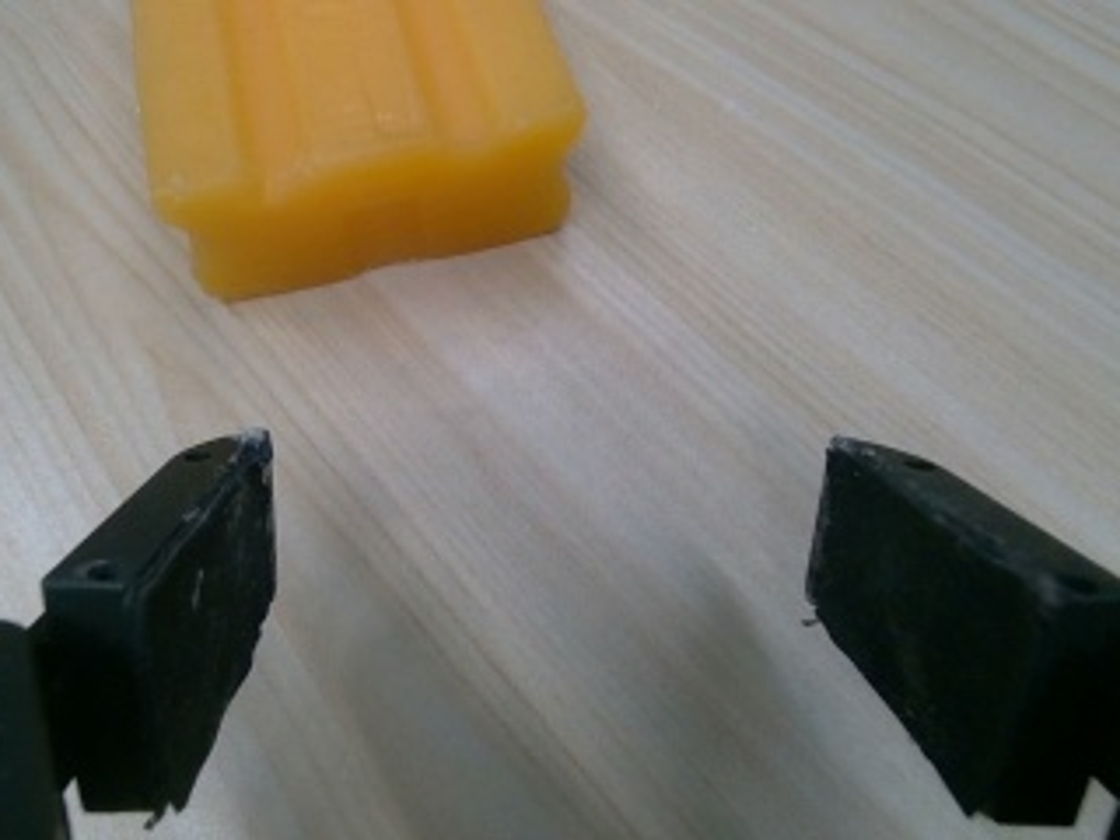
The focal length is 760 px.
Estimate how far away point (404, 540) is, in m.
0.12
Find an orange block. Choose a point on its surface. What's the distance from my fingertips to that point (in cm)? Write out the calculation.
Where the fingertips would meet: at (527, 463), depth ≈ 11.2 cm
Orange block: at (362, 124), depth ≈ 12.3 cm
Forward = object depth − fingertip depth = 12.3 − 11.2 = 1.1 cm
Right of the fingertips ≈ -2.6 cm
Down from the fingertips ≈ -5.4 cm
Distance = √(forward² + right² + down²) = √(1.1² + (-2.6)² + (-5.4)²) = 6.1 cm
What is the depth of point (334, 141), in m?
0.12
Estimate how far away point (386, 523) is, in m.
0.12
